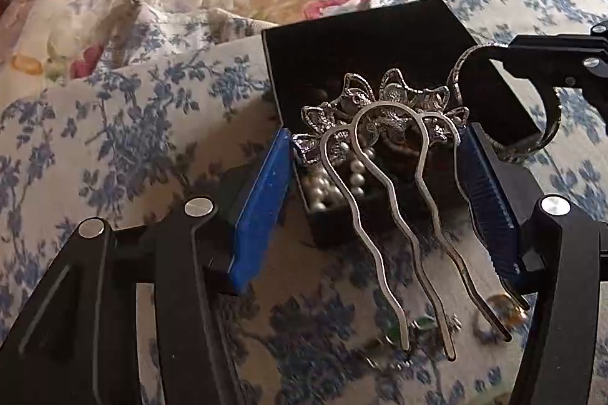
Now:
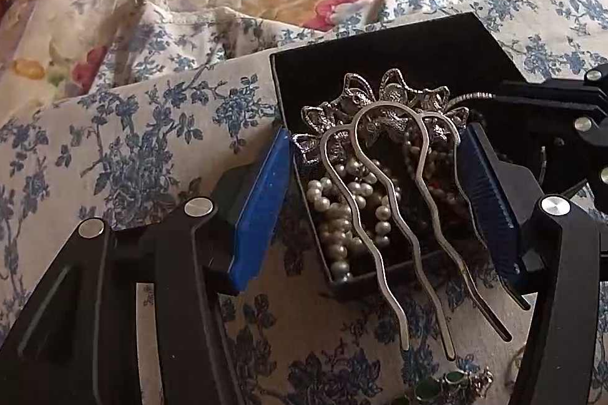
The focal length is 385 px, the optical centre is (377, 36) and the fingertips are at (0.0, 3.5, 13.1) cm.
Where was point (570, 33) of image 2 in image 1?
[537, 23]
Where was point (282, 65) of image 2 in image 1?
[273, 48]
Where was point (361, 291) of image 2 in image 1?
[341, 240]
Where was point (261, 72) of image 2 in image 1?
[253, 53]
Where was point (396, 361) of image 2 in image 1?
[370, 307]
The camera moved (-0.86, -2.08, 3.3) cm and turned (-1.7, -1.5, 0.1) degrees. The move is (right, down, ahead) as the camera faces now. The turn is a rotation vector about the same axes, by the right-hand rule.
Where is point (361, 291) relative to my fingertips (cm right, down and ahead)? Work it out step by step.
In image 1: (341, 240)
Lens distortion: too large to triangulate
Estimated depth ≈ 14.6 cm
Right of the camera ≈ -0.7 cm
Down from the camera ≈ 11.5 cm
Offset = (right, down, depth) - fingertips = (-0.7, 11.5, 14.6) - (0.0, 3.5, 13.1) = (-0.7, 8.0, 1.5) cm
Would closing now pinch that exact spot? no
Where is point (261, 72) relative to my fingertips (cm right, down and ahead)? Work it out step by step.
In image 1: (253, 53)
Lens distortion: small
Corrected for the turn = (253, 53) rotated by (1.7, 1.5, -0.1) degrees = (264, 42)
Parallax in y = 42 - 72 = -30 px
Pixels from centre = 42 - 36 = 6 px
Depth = (focal length · move down - pixels from centre · move ahead) / parallax = (385 · (-2.08) - 6 · 3.3) / (-30) = (-800.8 - 19.8) / (-30) = -820.6 / (-30) = 27.4 cm
Right of the camera ≈ -8.6 cm
Down from the camera ≈ 2.7 cm
Offset = (right, down, depth) - fingertips = (-8.6, 2.7, 27.4) - (0.0, 3.5, 13.1) = (-8.6, -0.8, 14.3) cm
Would closing now pinch that exact spot? no
